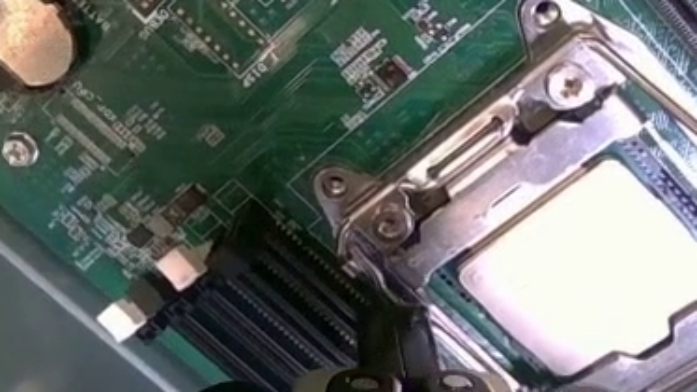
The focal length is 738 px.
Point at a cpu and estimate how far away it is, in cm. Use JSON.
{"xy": [602, 260], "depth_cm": 15.1}
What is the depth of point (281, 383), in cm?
17.6
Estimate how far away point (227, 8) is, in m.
0.147
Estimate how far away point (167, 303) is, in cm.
15.3
